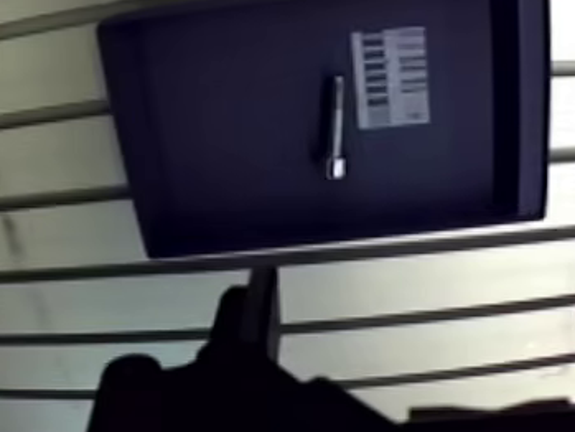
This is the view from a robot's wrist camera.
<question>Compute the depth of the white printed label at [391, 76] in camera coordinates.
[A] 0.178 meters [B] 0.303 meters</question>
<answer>B</answer>
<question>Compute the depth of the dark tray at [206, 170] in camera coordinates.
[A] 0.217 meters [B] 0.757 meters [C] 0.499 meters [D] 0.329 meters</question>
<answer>D</answer>
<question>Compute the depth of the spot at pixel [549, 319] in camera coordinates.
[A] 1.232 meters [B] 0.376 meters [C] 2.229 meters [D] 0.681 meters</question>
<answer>B</answer>
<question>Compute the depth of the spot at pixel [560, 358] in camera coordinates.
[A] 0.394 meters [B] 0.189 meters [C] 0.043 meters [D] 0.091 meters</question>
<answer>A</answer>
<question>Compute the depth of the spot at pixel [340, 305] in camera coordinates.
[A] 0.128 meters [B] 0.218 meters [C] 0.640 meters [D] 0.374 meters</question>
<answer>D</answer>
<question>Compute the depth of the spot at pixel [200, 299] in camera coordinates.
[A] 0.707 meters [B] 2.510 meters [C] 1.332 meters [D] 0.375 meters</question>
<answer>D</answer>
